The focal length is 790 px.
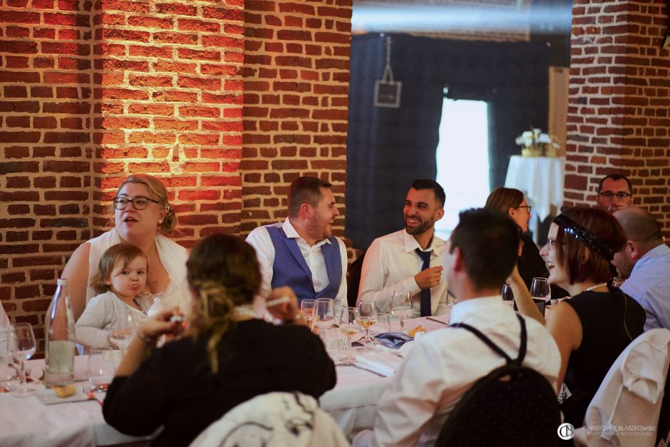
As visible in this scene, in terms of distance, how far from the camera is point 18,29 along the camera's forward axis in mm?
4020

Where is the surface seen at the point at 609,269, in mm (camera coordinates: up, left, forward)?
(-177, -1064, 3074)

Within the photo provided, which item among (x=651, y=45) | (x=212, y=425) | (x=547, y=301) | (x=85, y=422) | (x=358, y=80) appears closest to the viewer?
(x=212, y=425)

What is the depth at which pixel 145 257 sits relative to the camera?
11.3 feet

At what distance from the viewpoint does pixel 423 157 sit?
9008mm

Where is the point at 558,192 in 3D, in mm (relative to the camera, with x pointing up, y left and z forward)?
(351, -2499, 8883)

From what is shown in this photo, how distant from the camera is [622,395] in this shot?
280 cm

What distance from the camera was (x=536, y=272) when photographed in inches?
188

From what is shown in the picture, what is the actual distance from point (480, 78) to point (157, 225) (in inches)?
244

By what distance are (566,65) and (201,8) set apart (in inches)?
252

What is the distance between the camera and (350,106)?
8.80 metres

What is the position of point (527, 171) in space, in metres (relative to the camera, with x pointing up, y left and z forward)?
(0.58, -2.14, 8.84)

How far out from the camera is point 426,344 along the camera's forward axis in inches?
88.4

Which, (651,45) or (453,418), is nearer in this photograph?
(453,418)

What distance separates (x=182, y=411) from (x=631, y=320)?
1.82 meters

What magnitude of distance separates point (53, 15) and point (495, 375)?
120 inches

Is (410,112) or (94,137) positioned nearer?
(94,137)

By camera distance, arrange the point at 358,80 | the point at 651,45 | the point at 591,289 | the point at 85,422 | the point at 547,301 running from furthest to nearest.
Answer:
the point at 358,80 → the point at 651,45 → the point at 547,301 → the point at 591,289 → the point at 85,422

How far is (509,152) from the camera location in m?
9.59

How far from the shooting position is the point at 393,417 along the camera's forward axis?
2.30 meters

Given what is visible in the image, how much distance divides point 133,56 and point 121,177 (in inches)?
24.7

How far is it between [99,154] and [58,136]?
24 centimetres

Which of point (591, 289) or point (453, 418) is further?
point (591, 289)
